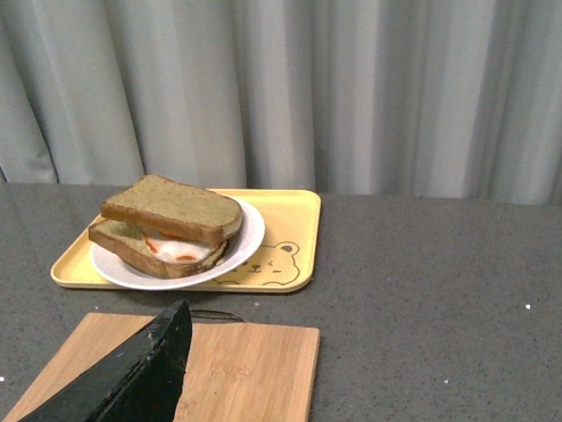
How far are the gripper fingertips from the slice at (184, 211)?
44.9 cm in a straight line.
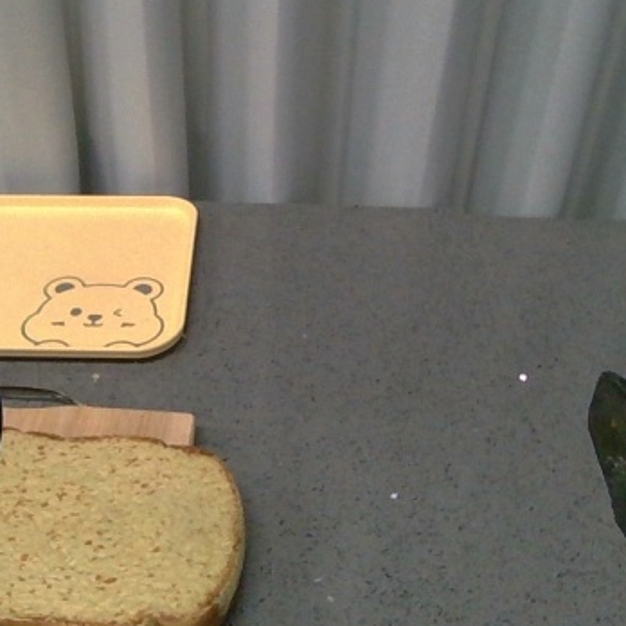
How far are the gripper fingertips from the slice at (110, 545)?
28.7 cm in a straight line.
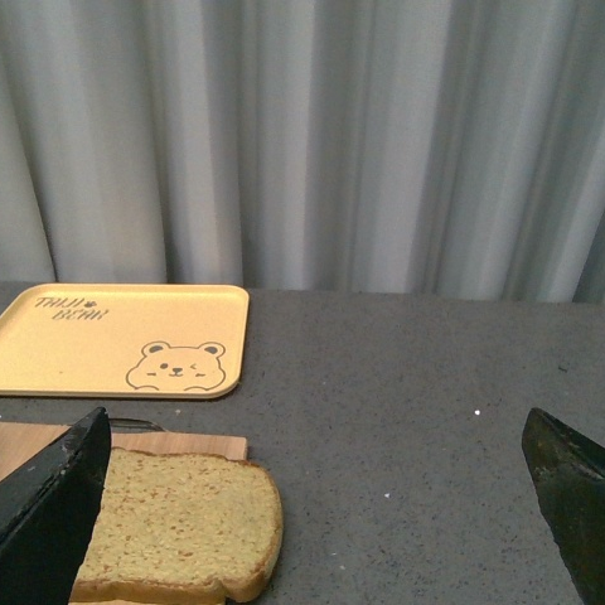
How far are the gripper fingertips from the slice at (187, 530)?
28.7 cm in a straight line.
